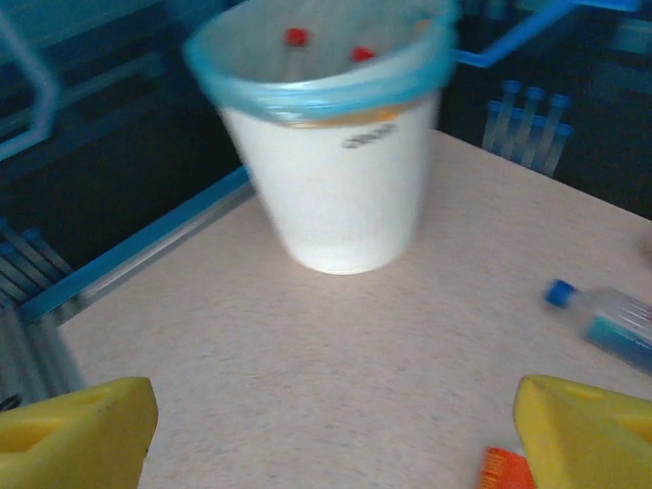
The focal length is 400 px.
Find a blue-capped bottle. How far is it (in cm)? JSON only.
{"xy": [612, 320], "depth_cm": 41.6}
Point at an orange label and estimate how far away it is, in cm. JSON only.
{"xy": [505, 469], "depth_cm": 33.6}
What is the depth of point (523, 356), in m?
0.46
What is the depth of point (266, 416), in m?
0.45
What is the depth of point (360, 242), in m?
0.51
